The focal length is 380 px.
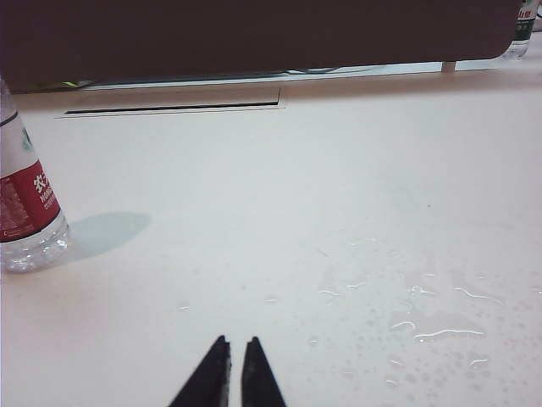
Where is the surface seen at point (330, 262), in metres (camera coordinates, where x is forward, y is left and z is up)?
(0.317, -0.045, -0.049)

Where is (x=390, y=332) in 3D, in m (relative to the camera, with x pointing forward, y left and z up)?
(0.257, -0.076, -0.087)

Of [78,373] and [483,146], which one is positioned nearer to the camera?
[78,373]

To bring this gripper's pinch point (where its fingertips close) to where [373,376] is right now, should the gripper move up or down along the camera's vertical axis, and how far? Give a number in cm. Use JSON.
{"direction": "down", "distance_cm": 6.8}

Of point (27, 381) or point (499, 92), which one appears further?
point (499, 92)

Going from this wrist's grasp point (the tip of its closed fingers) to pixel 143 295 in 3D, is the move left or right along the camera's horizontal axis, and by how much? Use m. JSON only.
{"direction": "left", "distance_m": 0.094}

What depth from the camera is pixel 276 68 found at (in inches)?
28.58

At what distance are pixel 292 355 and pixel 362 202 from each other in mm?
187

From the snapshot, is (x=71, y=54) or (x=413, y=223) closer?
(x=413, y=223)

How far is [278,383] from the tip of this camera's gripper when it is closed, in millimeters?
156

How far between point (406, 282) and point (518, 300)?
0.246 ft

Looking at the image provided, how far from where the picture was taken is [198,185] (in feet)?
1.434

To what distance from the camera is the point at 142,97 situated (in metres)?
0.721

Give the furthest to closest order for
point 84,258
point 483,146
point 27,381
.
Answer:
point 483,146 > point 84,258 > point 27,381

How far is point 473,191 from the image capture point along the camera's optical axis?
1.275ft

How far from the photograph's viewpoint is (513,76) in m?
0.672

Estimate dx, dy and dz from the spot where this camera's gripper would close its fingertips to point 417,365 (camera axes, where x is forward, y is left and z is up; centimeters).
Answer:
(14.1, -9.6, -6.3)

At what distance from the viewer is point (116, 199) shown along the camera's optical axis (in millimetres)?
422

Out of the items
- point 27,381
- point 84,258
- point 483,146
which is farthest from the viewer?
point 483,146

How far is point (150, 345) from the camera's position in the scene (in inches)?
10.30

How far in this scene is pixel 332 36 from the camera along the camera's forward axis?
0.686 meters

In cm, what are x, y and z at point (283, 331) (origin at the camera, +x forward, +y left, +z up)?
(26.4, -0.5, -8.9)

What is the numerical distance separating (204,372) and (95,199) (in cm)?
39.0

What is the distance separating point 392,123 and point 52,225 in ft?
1.424

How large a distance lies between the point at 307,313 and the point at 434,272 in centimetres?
10.6

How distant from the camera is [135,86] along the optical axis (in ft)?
2.550

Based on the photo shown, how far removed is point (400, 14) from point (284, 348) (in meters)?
0.614
